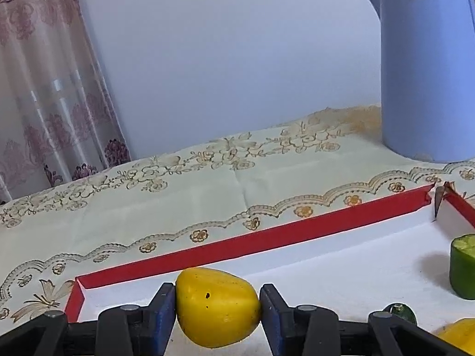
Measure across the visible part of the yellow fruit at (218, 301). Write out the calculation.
Real size ≈ 3.2 cm
Opposite edges: (218, 270), (218, 347)
Apparent size = 347 - 270 = 77 px
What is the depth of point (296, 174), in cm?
40.6
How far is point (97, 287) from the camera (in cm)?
26.6
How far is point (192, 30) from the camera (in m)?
1.035
